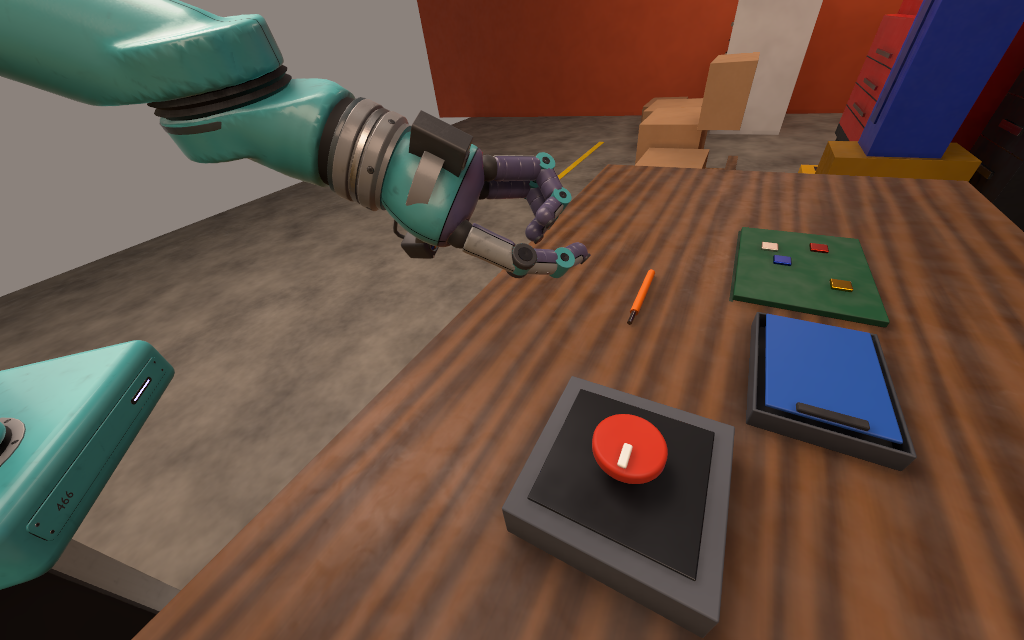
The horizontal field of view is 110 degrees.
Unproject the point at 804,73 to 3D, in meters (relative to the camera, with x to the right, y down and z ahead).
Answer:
(3.867, -3.259, 4.758)

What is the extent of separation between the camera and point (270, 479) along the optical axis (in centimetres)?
137.7

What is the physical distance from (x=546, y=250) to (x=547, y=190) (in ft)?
0.148

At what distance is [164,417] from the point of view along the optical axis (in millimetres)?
1679

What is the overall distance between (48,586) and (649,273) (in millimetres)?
1119

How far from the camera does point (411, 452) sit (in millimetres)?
443

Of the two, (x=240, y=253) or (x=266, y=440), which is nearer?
(x=266, y=440)

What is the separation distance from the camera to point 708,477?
333mm

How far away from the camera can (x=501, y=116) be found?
703.9cm

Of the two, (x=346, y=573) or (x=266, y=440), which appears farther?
(x=266, y=440)

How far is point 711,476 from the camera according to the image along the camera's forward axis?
0.336 metres

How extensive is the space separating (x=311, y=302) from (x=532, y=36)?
20.023 ft

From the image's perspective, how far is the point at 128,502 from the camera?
1.358 m

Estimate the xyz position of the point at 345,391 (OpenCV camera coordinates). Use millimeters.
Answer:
(-786, 338, 1699)

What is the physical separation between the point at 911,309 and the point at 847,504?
0.404 metres

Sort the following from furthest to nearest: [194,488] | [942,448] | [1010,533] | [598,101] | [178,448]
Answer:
[598,101] > [178,448] > [194,488] > [942,448] > [1010,533]

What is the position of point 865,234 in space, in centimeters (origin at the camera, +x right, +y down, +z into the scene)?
(72.6, -17.6, 74.0)

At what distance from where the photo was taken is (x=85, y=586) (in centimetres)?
61.6

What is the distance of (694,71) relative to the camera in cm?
527.4

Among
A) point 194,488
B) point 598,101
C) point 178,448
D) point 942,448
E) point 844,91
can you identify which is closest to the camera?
point 942,448

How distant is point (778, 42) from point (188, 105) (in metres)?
5.569

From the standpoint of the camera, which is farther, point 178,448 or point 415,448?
point 178,448

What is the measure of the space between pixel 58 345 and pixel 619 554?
3.497 metres
